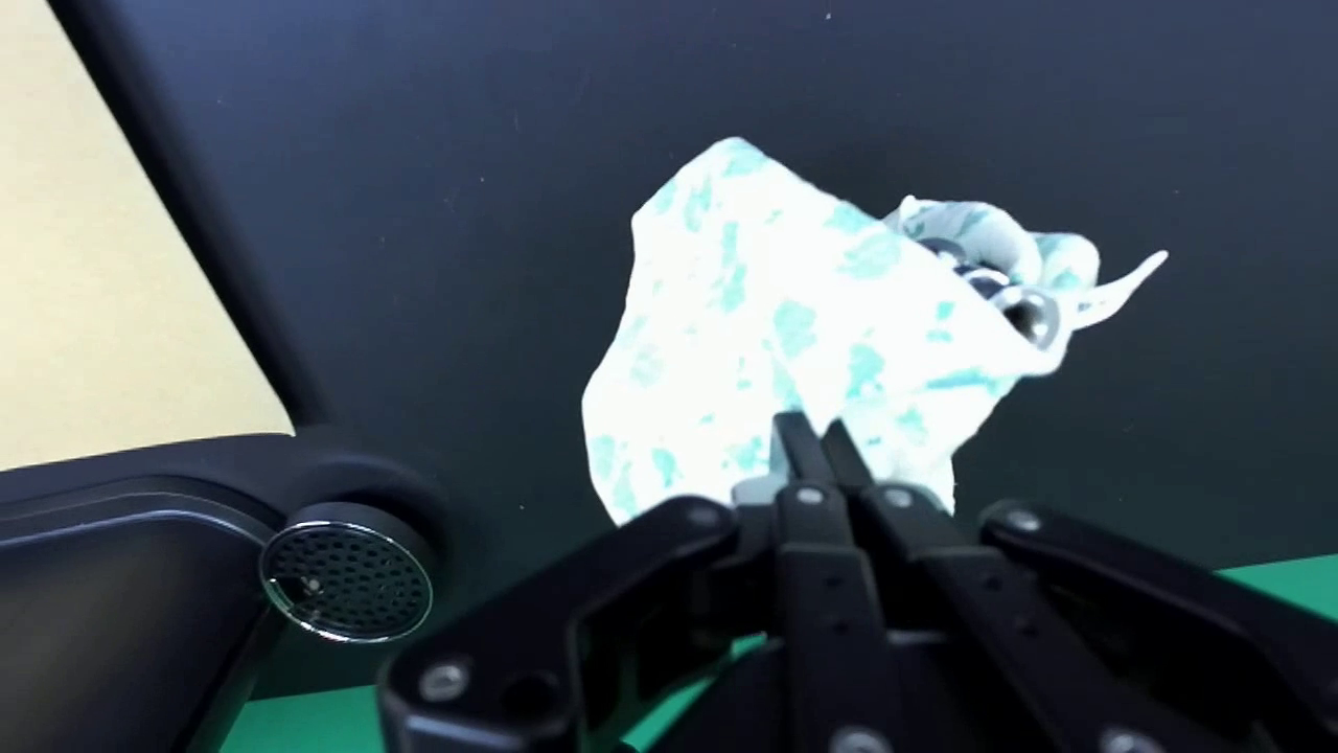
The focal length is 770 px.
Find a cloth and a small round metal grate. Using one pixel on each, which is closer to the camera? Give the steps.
Cloth: at (797, 312), depth ≈ 16.5 cm
Small round metal grate: at (346, 582), depth ≈ 41.1 cm
Compare the depths: 16.5 < 41.1
Answer: cloth
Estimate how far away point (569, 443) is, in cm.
39.5
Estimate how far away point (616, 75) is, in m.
0.299
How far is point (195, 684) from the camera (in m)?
0.358
